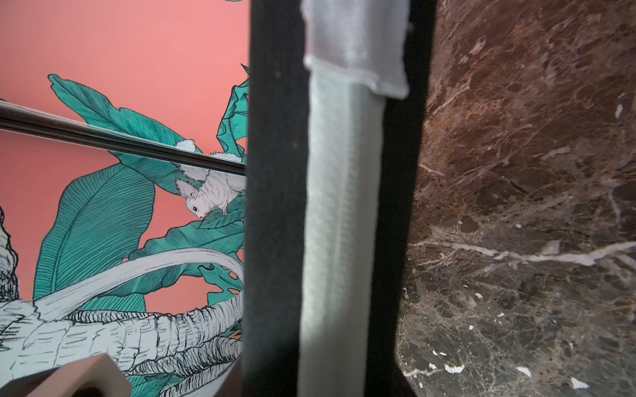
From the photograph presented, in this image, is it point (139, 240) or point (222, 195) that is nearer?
point (139, 240)

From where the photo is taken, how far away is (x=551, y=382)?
16.1 centimetres

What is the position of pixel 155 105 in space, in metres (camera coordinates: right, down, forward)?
(-0.400, -0.233, 0.561)

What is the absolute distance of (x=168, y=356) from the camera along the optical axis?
547mm

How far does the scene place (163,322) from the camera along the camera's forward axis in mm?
563

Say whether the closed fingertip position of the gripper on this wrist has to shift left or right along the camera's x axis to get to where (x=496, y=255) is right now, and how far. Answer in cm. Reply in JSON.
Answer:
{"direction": "right", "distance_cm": 15.7}

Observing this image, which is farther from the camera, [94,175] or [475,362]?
[94,175]

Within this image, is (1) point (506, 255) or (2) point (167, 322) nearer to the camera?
(1) point (506, 255)

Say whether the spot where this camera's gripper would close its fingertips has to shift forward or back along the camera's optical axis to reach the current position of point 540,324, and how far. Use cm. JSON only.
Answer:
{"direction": "forward", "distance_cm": 7.4}

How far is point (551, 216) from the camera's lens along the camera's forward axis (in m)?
0.171

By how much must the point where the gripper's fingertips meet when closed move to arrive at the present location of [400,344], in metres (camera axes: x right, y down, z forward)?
(0.099, 0.108, 0.175)

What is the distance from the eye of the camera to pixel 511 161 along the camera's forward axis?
0.196m

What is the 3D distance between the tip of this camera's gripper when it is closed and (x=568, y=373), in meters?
0.191

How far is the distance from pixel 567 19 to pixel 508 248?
6.91 inches

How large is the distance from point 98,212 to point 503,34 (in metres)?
0.830

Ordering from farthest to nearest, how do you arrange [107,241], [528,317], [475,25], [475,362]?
1. [107,241]
2. [475,25]
3. [475,362]
4. [528,317]

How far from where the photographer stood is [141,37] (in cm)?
42.6

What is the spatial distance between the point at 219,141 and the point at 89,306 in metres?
0.487

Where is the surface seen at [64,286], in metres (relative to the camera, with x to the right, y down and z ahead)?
(-0.558, 0.171, 0.495)

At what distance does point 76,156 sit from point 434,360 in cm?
86.8

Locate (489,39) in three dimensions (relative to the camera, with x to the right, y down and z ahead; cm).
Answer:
(17.6, -15.5, 22.4)

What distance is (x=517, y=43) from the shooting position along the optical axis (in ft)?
0.665

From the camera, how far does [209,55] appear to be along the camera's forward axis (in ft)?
1.504

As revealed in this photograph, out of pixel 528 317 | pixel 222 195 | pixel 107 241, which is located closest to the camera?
pixel 528 317

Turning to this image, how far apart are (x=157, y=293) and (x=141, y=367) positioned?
150 mm

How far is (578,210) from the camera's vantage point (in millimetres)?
159

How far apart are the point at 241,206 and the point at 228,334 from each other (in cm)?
36.4
